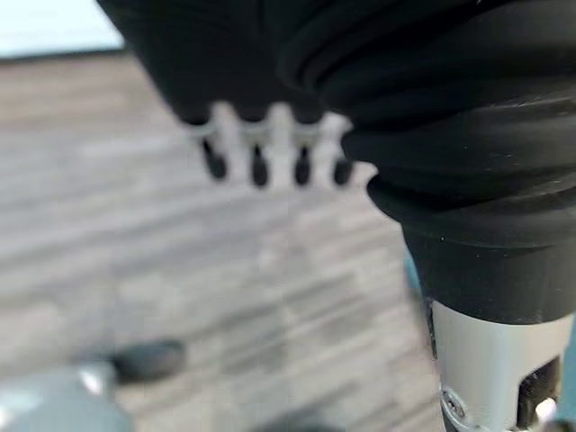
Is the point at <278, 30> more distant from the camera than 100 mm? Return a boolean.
False
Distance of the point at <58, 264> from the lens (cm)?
Around 50.5 cm.
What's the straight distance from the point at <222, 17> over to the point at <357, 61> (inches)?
About 1.4 in apart.
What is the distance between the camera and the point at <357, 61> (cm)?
It's roughly 6.3 cm from the lens.
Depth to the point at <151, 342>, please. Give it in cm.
It's roughly 50.4 cm from the lens.
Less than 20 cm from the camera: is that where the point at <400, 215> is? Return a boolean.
True
